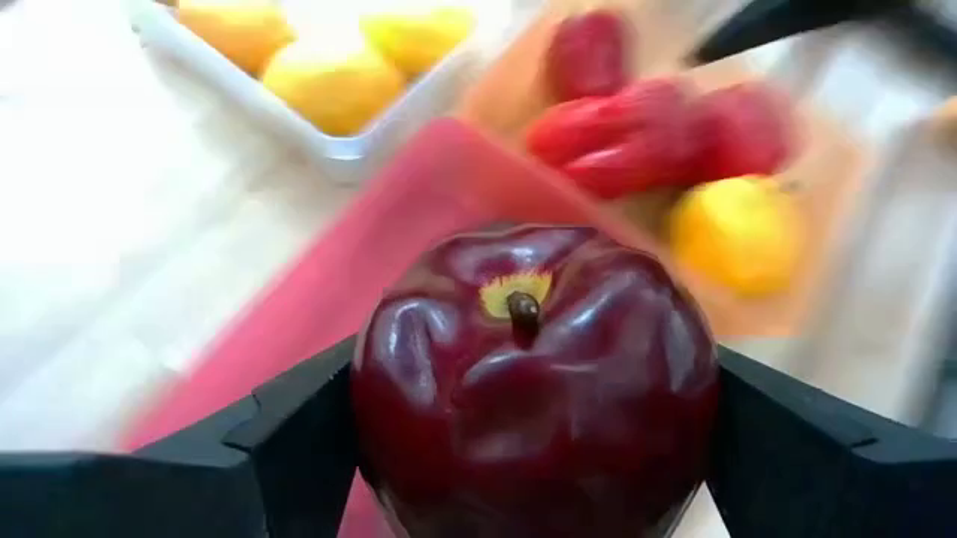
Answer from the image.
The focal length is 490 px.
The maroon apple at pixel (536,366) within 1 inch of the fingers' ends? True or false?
False.
